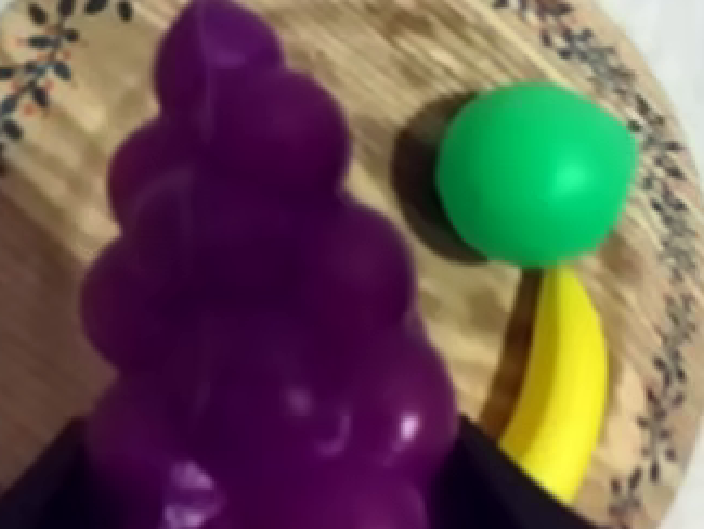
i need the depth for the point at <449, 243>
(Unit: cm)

The depth is 31.5 centimetres.

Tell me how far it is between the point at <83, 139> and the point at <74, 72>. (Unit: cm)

They're about 2.3 centimetres apart.

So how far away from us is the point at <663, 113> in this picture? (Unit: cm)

Close to 34.3 centimetres.

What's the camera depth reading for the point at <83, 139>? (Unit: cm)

The point at <83, 139> sits about 26.6 centimetres away.

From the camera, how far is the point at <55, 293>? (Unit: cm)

Roughly 26.1 centimetres from the viewpoint.

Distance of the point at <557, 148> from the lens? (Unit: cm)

Roughly 26.6 centimetres.

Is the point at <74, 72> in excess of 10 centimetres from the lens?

Yes

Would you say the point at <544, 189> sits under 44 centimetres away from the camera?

Yes

